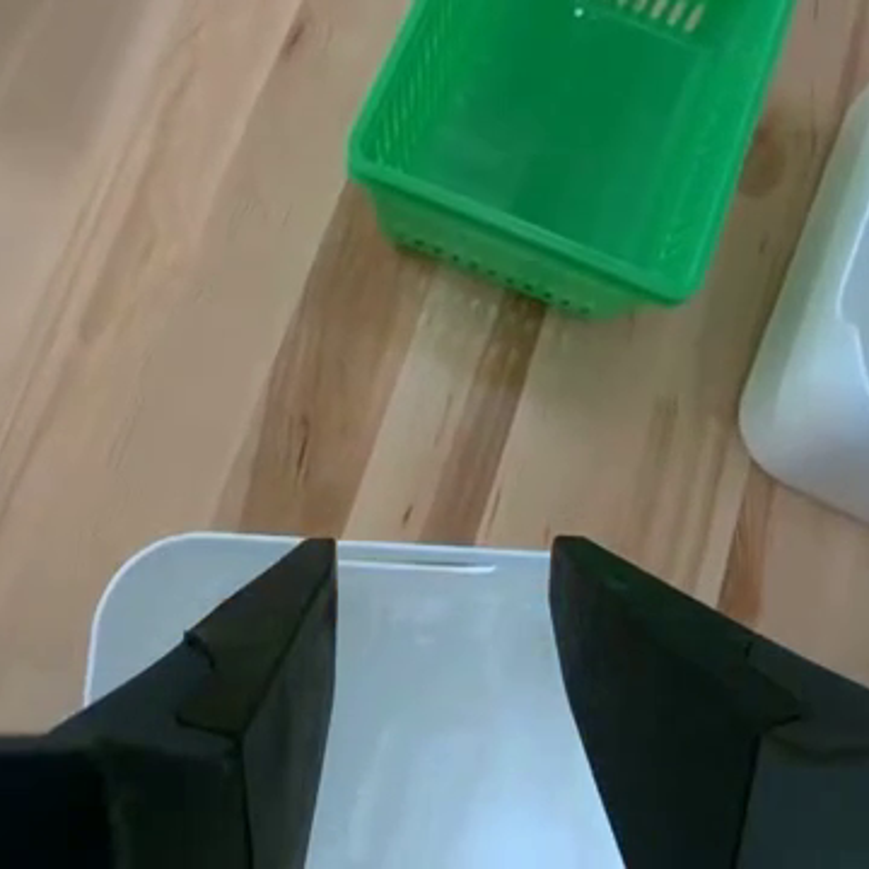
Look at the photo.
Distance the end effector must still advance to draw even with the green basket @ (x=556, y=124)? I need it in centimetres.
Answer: 23.6 cm
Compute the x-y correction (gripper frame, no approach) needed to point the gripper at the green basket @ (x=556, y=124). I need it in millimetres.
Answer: Right 58 mm, then up 68 mm
